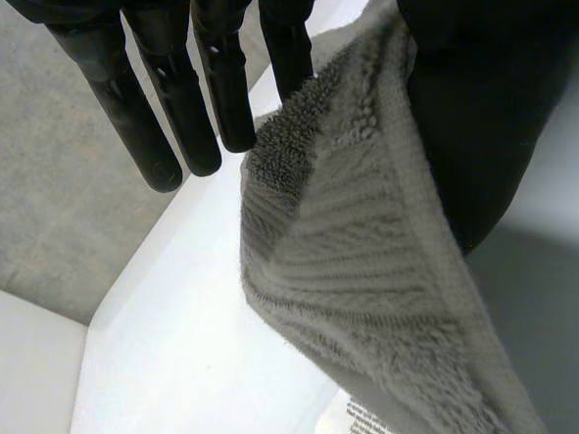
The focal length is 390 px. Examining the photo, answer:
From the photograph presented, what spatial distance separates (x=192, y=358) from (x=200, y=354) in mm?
12

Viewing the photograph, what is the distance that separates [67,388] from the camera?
47.6cm

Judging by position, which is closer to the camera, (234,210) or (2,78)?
(234,210)

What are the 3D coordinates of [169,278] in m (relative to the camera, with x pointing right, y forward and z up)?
(-0.137, 0.438, -0.071)

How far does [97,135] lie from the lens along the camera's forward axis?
59.4 centimetres

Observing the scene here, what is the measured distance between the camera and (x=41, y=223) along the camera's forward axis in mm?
594

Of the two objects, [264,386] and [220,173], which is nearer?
[264,386]

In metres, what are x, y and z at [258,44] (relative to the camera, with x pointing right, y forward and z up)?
(-0.053, 0.652, 0.293)

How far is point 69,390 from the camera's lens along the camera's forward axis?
0.474 m

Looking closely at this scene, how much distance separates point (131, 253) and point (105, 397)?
11.95 inches

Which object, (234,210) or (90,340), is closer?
(234,210)

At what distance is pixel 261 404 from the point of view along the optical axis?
0.652 feet

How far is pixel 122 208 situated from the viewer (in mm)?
634

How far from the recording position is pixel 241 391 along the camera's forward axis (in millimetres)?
218

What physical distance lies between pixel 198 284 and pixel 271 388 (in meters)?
0.183

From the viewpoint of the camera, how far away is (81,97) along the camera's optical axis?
1.881 ft

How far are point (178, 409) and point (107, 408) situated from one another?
0.519 ft
